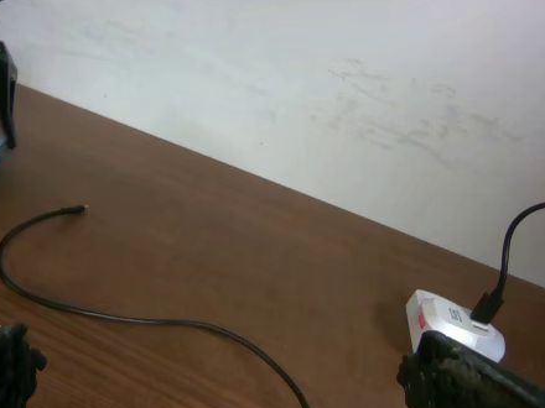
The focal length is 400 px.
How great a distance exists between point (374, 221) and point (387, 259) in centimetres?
10.2

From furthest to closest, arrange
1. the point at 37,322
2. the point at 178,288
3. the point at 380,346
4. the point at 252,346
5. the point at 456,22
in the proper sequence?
the point at 456,22, the point at 380,346, the point at 178,288, the point at 252,346, the point at 37,322

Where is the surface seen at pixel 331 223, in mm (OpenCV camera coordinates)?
(82, 27, 590)

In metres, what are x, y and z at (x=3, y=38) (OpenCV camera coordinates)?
(-0.447, -0.276, 0.615)

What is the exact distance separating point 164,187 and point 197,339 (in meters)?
0.245

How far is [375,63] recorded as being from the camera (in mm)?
557

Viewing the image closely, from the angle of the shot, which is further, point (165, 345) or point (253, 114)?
point (253, 114)

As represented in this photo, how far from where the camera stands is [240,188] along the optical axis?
58.6 cm

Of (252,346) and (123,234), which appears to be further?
(123,234)

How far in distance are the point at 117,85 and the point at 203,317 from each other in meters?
0.444

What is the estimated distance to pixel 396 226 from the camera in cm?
64.6

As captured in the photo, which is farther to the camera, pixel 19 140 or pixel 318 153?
pixel 318 153

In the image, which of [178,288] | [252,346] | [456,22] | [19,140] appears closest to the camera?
[252,346]

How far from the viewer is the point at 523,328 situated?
52.0 cm

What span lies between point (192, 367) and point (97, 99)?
50.6 cm

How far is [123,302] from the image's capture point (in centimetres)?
32.1

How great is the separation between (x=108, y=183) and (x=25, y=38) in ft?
1.144

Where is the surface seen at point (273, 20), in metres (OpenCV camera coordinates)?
(0.000, -0.253, 0.552)

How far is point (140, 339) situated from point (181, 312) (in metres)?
0.048

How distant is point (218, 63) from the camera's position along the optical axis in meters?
0.584

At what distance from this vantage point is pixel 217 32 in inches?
22.36

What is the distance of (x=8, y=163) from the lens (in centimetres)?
43.1

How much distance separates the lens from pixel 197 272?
38.8 centimetres
